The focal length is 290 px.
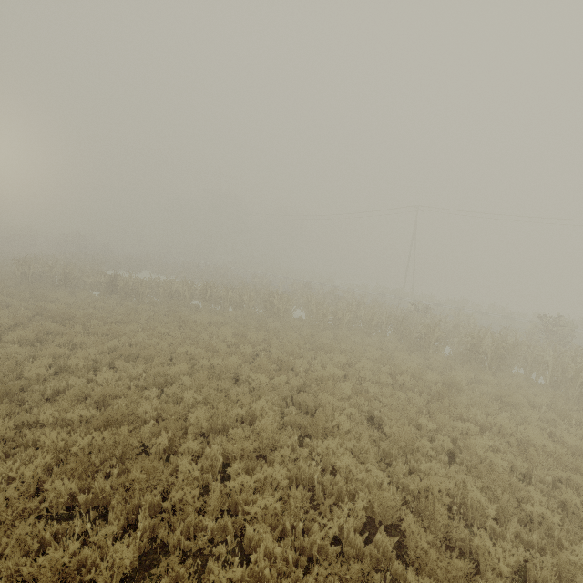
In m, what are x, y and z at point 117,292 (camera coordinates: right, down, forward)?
(-11.72, 0.09, 19.69)

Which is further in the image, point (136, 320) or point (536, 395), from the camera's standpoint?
point (136, 320)

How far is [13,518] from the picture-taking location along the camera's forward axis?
13.2 feet

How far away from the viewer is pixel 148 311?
15227mm

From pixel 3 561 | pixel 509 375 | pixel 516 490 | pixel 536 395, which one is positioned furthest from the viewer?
pixel 509 375

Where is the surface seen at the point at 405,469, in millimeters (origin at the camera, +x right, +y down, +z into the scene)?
(2344, 3651, 5977)

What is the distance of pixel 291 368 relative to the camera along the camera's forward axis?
1057cm

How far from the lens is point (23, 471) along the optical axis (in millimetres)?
4637

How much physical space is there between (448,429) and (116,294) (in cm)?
2019

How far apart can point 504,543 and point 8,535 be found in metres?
7.25

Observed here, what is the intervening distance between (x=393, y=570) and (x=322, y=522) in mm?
1113

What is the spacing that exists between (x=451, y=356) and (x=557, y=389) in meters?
4.00

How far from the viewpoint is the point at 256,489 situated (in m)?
5.27

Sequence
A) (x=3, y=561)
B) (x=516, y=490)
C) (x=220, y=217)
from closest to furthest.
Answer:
(x=3, y=561), (x=516, y=490), (x=220, y=217)

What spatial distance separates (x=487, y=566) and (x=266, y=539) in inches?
126

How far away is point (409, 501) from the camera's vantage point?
18.4 ft

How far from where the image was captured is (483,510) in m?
5.22

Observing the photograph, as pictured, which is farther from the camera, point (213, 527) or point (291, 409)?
point (291, 409)

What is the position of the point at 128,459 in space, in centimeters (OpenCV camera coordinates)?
(-310, 320, 555)

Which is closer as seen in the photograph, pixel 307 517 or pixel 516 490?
pixel 307 517

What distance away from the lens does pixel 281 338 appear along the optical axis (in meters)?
14.0
